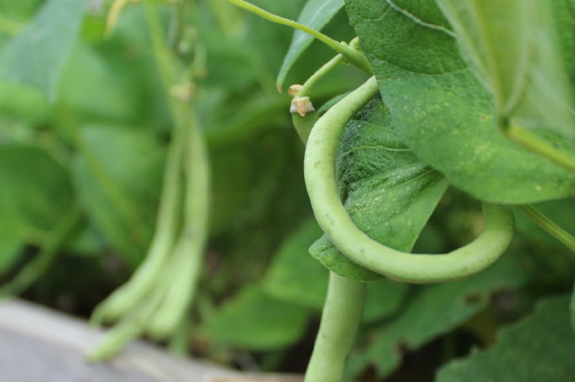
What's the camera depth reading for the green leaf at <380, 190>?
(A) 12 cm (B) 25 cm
(B) 25 cm
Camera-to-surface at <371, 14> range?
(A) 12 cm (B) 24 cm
(B) 24 cm
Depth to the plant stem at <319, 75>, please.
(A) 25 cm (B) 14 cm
(A) 25 cm
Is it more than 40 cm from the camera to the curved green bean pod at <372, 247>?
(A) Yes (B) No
(B) No
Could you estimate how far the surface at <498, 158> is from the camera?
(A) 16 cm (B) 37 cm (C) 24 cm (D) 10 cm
(C) 24 cm
